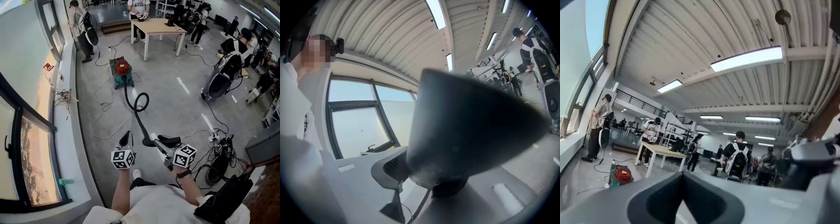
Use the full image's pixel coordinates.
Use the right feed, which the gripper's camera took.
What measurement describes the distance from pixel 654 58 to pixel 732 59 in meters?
1.827

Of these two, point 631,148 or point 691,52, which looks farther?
point 631,148

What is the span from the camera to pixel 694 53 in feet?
6.243

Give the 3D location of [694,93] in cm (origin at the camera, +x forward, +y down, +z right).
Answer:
(343.8, -65.9, -18.2)

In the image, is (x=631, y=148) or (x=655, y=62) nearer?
(x=655, y=62)

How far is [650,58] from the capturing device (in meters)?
2.152

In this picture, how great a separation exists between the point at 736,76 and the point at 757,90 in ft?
2.539

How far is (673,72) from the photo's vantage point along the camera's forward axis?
8.414ft

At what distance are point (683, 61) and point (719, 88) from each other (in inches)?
51.10

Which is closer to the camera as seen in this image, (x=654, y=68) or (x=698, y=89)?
(x=654, y=68)

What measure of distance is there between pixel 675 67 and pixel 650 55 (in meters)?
0.691

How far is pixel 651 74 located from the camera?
2.802 meters

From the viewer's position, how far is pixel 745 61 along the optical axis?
1.436 m

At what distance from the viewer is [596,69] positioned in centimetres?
153.8

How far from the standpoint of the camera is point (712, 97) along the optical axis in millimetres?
3460

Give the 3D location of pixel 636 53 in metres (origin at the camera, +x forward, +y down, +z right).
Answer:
(1.978, -1.559, -1.534)

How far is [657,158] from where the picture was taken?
11.690 ft

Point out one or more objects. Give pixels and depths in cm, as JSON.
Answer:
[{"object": "distant vacuum cleaner", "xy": [621, 175], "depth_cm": 79.1}]
